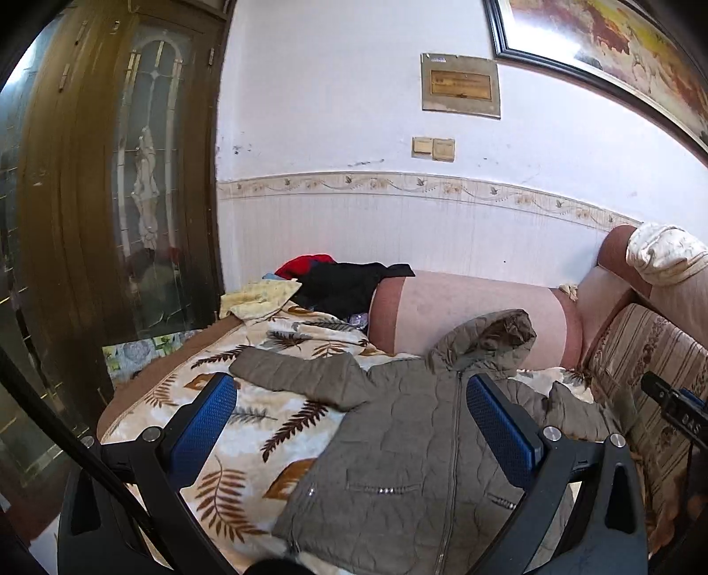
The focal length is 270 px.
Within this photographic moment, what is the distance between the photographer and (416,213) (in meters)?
1.043

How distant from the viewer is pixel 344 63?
0.880 meters

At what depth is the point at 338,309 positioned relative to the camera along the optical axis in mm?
1010

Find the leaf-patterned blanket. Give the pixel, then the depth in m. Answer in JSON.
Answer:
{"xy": [248, 425], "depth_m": 0.549}

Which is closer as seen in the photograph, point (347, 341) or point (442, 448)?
point (442, 448)

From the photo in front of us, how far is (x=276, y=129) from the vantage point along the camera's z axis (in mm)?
1088

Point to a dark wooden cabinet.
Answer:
(111, 199)

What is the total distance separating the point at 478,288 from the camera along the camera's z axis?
92.8 cm

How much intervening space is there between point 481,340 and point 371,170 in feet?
2.546

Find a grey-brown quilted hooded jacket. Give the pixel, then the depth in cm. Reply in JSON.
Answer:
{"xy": [407, 425], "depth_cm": 55.2}

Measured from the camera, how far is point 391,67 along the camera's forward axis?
83.7 centimetres

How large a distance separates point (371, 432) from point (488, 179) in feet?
3.185

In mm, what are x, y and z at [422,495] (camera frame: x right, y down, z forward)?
(125, 358, 381)

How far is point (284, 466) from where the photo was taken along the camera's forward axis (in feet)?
1.482

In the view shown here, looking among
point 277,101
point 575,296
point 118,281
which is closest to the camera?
point 118,281

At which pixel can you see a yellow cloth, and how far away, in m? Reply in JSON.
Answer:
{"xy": [261, 301], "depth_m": 1.049}

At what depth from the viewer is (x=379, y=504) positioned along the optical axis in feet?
1.207

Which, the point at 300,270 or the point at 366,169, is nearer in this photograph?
the point at 366,169

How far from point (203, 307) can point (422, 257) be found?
43.82 inches

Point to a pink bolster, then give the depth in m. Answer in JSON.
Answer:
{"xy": [431, 304], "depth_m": 0.887}

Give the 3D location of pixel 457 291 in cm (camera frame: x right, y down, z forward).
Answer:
(37.0, -1.3, 91.1)

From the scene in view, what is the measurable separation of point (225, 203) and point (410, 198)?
0.929 metres
